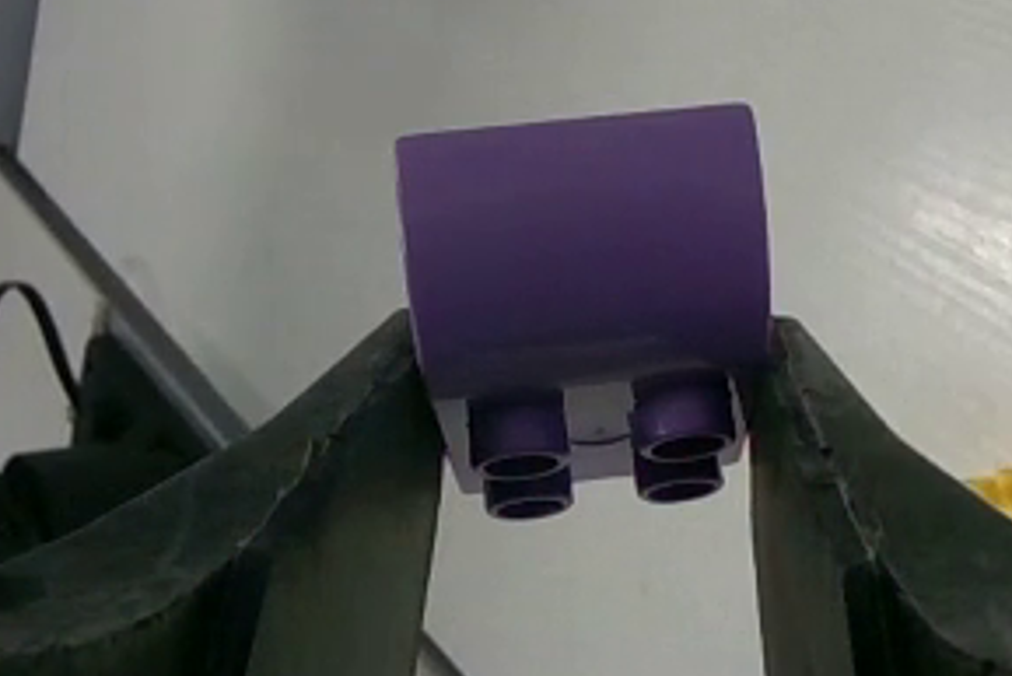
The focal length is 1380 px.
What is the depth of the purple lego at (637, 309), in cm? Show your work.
Physical size ≈ 3.1 cm
Opposite edges: (418, 331), (766, 297)
Size in the image = √((766 − 418)² + (331 − 297)²) = 350 px
Distance = focal length × physical size ÷ size in the image = 1380 × 3.1 ÷ 350 = 12.2 cm
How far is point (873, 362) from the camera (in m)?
0.32
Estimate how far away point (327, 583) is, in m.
0.09
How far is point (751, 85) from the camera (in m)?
0.35
